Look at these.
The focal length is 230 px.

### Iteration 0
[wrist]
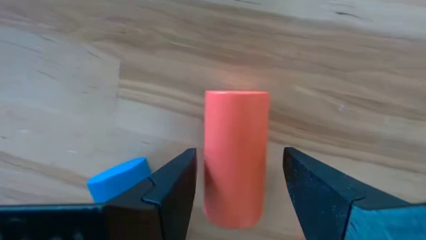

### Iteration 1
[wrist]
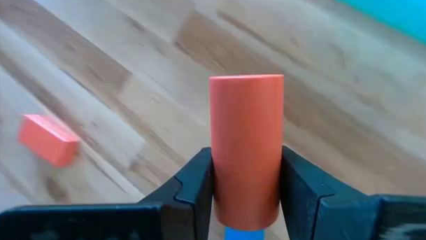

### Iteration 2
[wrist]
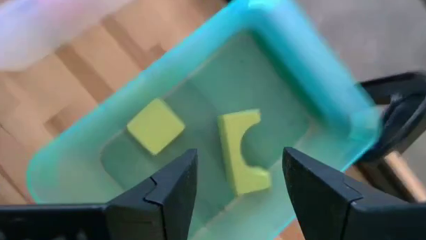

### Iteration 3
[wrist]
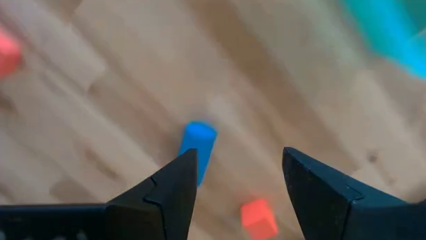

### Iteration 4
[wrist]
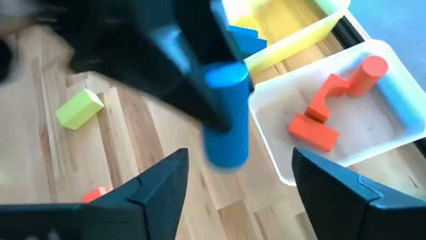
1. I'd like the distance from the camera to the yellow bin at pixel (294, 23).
About 37.1 cm.
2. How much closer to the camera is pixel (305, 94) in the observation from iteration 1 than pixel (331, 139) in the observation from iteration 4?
10.8 cm.
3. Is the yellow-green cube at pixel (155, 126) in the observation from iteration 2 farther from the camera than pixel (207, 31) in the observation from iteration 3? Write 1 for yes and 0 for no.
0
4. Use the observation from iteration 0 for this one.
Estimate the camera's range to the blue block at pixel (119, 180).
About 11.6 cm.
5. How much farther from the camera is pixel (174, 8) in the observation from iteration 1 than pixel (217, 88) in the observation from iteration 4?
10.2 cm.
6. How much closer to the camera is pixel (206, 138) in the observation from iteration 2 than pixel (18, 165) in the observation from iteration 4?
17.5 cm.
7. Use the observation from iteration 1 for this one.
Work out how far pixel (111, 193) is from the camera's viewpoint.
About 23.1 cm.
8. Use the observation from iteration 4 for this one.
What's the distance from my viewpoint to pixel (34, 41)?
About 45.5 cm.
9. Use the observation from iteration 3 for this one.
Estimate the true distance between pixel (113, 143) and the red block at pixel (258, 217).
About 17.6 cm.
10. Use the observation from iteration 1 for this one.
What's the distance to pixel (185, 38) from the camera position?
About 21.2 cm.
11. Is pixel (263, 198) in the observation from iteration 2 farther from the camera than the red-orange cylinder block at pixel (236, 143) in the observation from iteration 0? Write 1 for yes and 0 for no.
1
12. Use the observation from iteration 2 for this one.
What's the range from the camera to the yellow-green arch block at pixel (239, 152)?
About 17.2 cm.
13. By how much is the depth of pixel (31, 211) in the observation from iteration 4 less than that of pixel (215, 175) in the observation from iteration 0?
6.4 cm.
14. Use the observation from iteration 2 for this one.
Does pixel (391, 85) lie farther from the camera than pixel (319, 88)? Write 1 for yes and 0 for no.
1
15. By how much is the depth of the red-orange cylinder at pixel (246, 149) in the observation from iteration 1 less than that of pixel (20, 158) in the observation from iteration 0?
7.0 cm.
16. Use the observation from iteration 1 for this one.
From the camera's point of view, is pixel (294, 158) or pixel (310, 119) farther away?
Pixel (310, 119).
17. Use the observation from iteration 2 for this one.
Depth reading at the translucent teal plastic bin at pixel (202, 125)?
About 20.1 cm.
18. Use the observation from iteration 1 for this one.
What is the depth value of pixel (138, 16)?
About 22.5 cm.
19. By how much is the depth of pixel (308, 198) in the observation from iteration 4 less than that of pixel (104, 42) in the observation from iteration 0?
4.5 cm.
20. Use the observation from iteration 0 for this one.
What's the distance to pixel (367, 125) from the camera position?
About 11.7 cm.
